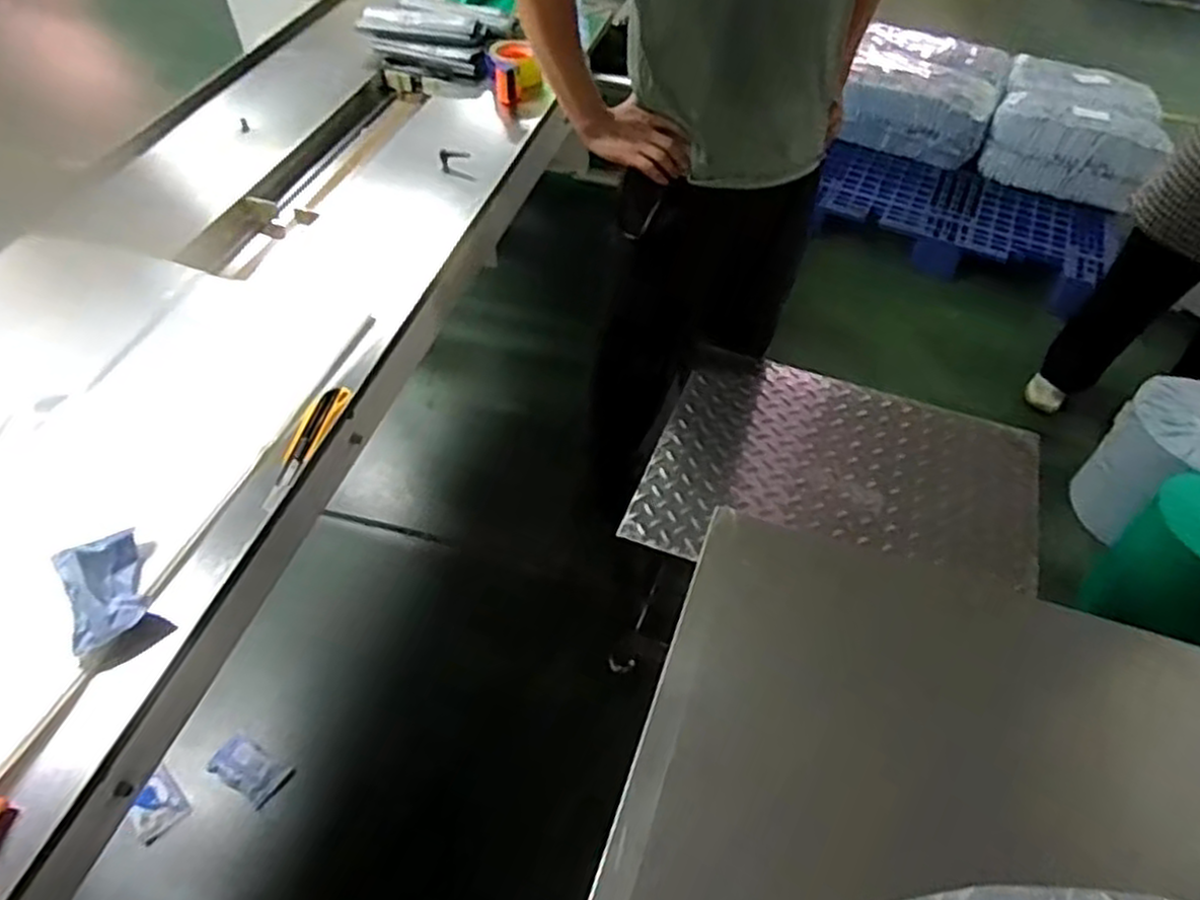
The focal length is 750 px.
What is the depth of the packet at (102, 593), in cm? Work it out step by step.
Edges: (86, 542), (110, 643)
Actual span ≈ 10.2 cm
Span in pixels = √((110 − 86)² + (643 − 542)²) = 104 px
Depth = focal length × actual span ÷ span in pixels = 750 × 10.2 ÷ 104 = 73.6 cm
